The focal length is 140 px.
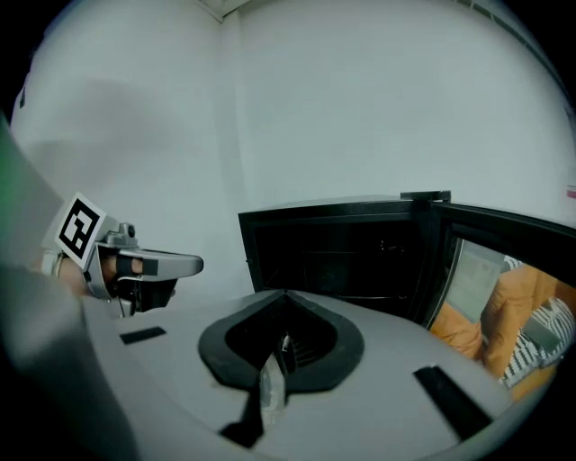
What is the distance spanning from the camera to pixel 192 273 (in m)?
0.148

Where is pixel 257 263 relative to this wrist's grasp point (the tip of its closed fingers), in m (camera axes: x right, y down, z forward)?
(-0.061, 0.031, 0.191)

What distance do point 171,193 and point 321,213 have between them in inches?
21.54

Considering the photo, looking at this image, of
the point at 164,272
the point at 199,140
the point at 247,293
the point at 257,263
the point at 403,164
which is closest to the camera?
the point at 164,272

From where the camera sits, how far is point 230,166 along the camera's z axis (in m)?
0.597

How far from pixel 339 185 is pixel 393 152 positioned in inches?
10.16

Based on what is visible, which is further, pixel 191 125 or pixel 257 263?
pixel 191 125

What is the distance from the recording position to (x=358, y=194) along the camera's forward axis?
1.648 feet

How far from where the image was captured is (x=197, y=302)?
47.6 cm

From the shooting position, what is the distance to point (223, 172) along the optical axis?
618 mm

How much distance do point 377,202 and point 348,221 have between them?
0.186ft

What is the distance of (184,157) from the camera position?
0.457m

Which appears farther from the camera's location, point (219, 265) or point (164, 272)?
point (219, 265)

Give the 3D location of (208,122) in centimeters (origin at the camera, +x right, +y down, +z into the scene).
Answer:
(-40.9, -53.9, 53.8)

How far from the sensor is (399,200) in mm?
183

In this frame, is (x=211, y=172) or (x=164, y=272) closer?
(x=164, y=272)

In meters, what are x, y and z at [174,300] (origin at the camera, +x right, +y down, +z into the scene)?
(-0.430, 0.280, 0.388)

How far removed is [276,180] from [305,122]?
0.946 feet

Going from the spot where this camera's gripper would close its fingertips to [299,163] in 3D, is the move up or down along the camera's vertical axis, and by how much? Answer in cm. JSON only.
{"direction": "up", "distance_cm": 32.4}

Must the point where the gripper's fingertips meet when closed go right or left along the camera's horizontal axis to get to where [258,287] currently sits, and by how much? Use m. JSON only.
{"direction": "left", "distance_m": 0.064}

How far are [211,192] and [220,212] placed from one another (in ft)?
0.360

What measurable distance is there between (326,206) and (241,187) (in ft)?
1.618

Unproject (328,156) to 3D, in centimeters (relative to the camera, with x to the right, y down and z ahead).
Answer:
(16.4, -28.6, 50.5)

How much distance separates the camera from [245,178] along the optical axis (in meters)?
0.594

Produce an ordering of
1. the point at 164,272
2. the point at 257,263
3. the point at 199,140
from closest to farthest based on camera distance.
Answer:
the point at 164,272
the point at 257,263
the point at 199,140

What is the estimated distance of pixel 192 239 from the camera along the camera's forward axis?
1.629ft

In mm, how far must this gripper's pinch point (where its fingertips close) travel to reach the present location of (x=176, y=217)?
544
